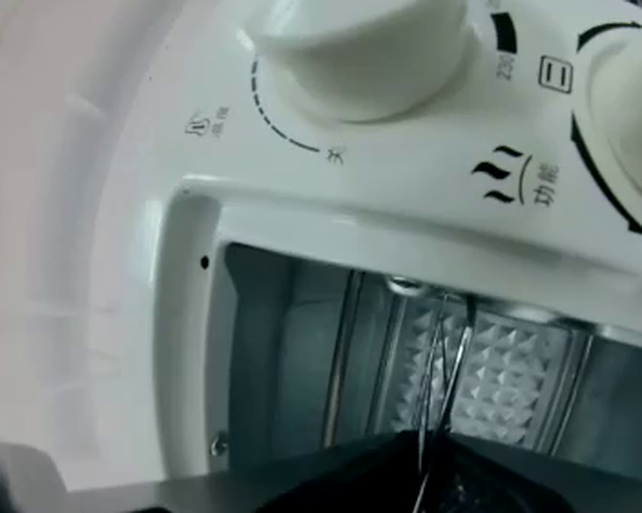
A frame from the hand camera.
Could you estimate how far the rack seen at <434, 351> is from the camera? [mm] Number only. Answer: 268
I'd like to know which is nearer the camera: point <478, 77> or point <511, 322>. Answer: point <478, 77>
If you measured straight from the rack seen at <434, 351> to point <205, 462> with a ruler, what would you get? [mm] Number only. Answer: 256
Is point <405, 320> less than 200 millimeters from the camera? Answer: Nope
Say how far point <473, 179> is from point <538, 442>. [mm] Number only. Answer: 348
is point <538, 442> nearer to camera compared to point <205, 462> Answer: Nope
Which of these two is further from the camera: point <473, 179>, point <580, 378>? Answer: point <580, 378>
